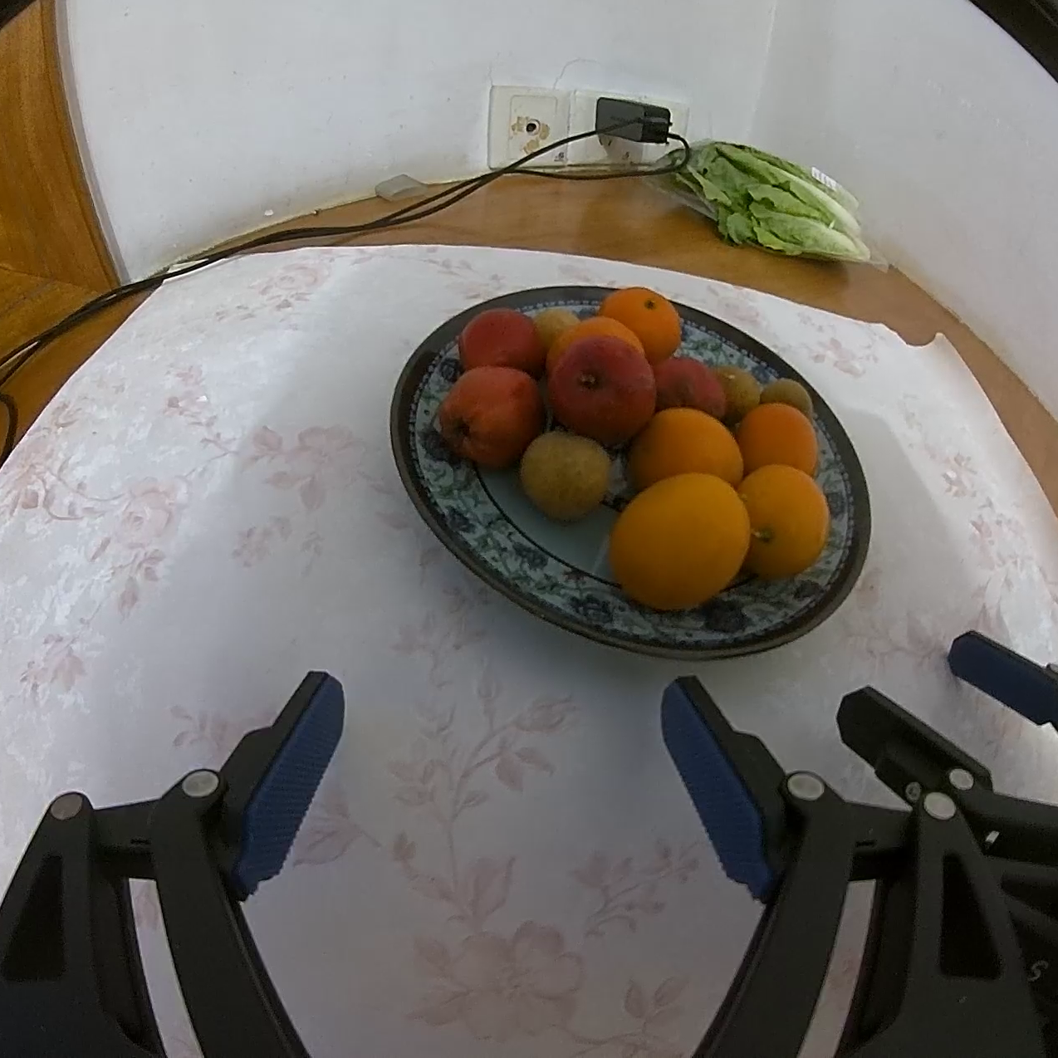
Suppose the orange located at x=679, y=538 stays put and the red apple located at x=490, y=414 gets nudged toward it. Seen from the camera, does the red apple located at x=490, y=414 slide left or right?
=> Right
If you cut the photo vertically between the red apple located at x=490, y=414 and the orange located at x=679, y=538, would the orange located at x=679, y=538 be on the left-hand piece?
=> No
